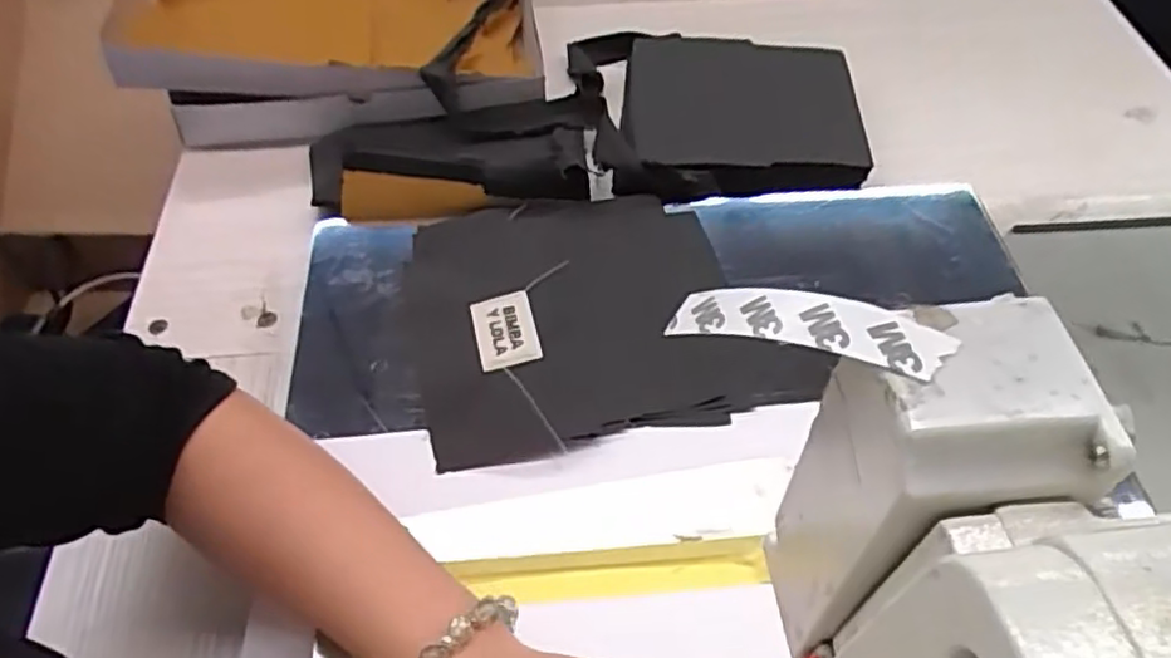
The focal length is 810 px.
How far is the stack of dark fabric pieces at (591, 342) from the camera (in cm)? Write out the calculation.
Opposite edges: (425, 425), (766, 351)
Physical span: about 21.2 cm
Apparent span = sqrt((766 - 425)^2 + (425 - 351)^2) = 349 px
Depth = focal length * physical span / apparent span = 810 * 21.2 / 349 = 49.2 cm
